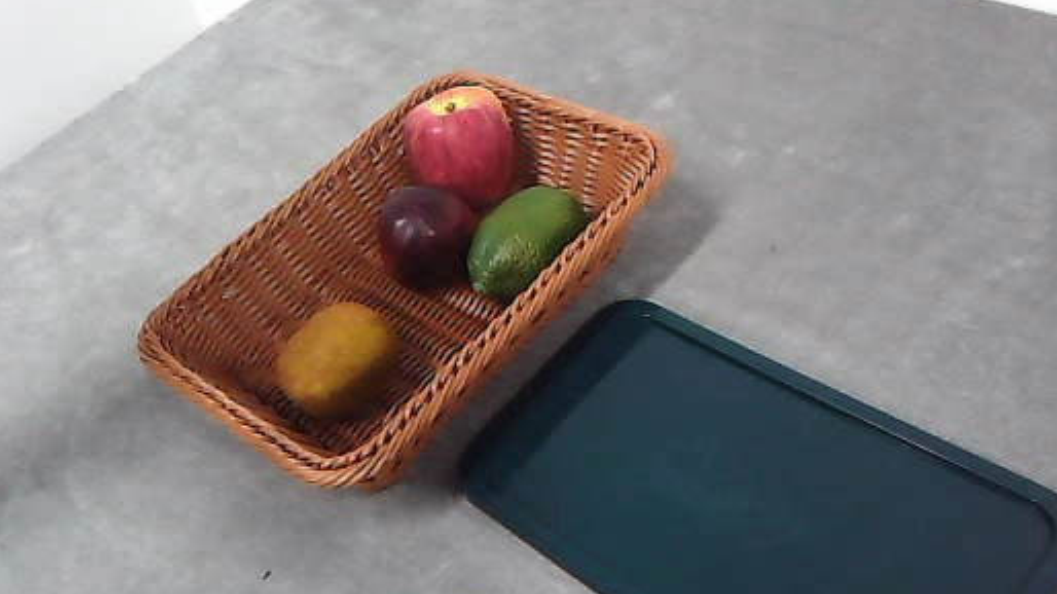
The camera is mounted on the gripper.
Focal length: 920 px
**Question:** I want a half-size crop that includes the golden oval fruit. Which half do I discard, left or right?
**Answer:** Right

**Question:** The basket at 237,325 never gets reached by a sideways scan starting at the image centre if the scan goes which way, right or left?
**Answer:** Right

